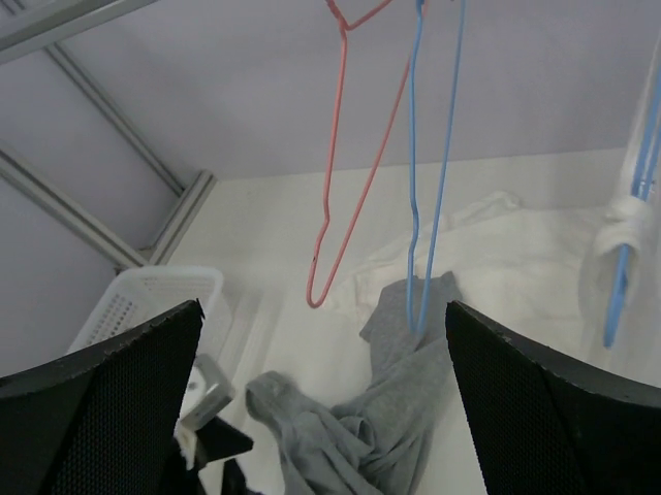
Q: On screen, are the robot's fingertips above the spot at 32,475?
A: Yes
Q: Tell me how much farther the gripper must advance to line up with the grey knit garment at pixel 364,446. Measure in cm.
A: 4.3 cm
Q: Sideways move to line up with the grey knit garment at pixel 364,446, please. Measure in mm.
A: Right: 42 mm
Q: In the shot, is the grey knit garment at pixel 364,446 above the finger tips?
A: No
